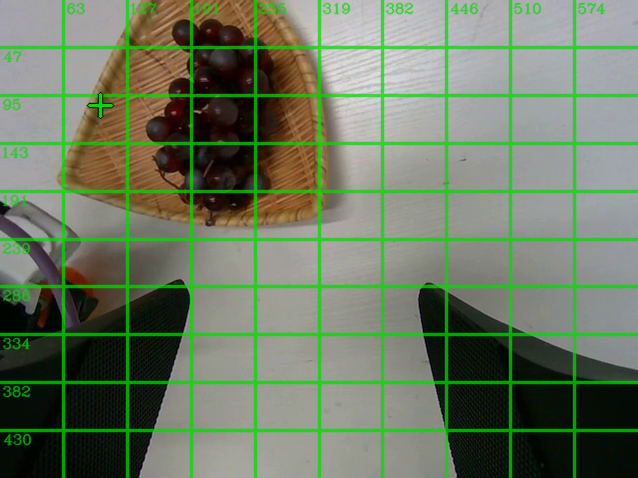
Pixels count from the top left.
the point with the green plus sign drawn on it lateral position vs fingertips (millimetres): left 182
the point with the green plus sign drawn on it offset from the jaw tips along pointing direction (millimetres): 218
